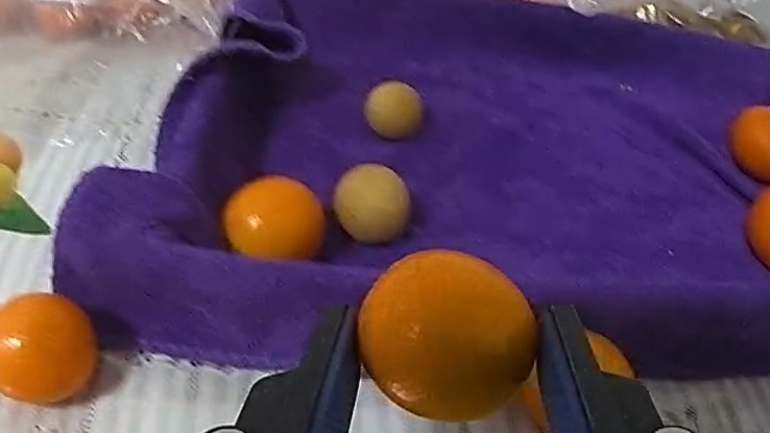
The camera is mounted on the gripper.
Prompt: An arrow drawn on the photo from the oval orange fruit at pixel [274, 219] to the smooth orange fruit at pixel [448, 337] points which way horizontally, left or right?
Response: Right

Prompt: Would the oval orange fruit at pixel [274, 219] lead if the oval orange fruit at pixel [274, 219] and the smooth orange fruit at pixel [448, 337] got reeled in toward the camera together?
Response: No

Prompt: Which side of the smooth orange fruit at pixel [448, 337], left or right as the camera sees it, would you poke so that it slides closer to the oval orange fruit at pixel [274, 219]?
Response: Right

